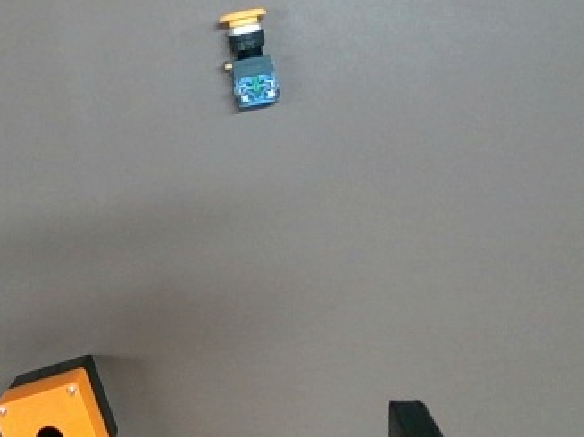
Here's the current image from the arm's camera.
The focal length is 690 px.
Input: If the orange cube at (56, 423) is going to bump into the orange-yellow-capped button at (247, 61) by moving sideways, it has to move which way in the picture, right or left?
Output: right
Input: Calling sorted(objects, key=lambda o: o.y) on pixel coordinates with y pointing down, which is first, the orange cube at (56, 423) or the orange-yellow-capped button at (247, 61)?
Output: the orange-yellow-capped button
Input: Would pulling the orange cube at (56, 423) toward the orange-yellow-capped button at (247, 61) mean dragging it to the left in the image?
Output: no
